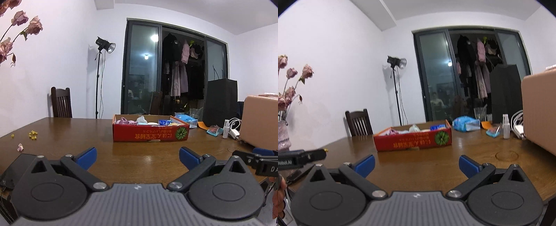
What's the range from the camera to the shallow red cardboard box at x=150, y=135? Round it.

0.5 meters.

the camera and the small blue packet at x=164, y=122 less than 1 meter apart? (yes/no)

Yes.

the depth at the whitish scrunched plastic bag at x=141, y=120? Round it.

0.7 meters.

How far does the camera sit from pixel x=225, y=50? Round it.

2.2 meters.

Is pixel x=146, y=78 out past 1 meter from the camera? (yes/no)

Yes.

